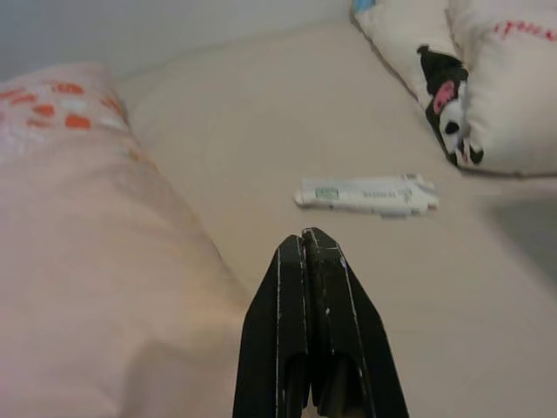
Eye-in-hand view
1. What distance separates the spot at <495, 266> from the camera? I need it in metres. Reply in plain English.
Looking through the camera, the spot at <495, 266> is about 0.324 m away.
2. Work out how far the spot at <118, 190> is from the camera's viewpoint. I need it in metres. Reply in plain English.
From where the picture was taken, the spot at <118, 190> is about 0.272 m away.
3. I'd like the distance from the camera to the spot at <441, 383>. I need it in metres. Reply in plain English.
The depth of the spot at <441, 383> is 0.263 m.
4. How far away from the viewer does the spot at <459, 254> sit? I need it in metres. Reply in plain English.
The camera depth at the spot at <459, 254> is 0.336 m.
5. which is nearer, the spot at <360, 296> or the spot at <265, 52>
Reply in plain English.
Of the spot at <360, 296> and the spot at <265, 52>, the shallower in depth is the spot at <360, 296>.
